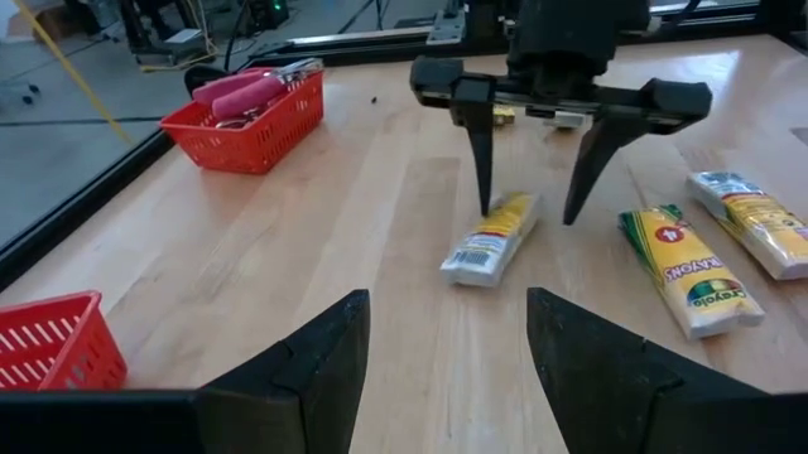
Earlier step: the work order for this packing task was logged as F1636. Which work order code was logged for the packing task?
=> F1636
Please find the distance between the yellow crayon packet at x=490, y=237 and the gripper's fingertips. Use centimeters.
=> About 16.2 cm.
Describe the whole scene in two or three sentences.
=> A black robotic gripper reaches down to a small packet on a light wooden tabletop, with more yellow and white packets to the right. Two red plastic baskets sit on the left, the farther one holding pink-handled items. In the foreground are the dark fingers of another gripper, and a grey floor with cables is visible beyond the table.
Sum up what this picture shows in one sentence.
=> The picture shows a robotic gripper handling a small packet on a wooden table, seen from just behind another gripper's dark fingers.
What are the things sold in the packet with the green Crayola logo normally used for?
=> They are normally used for drawing and colouring.
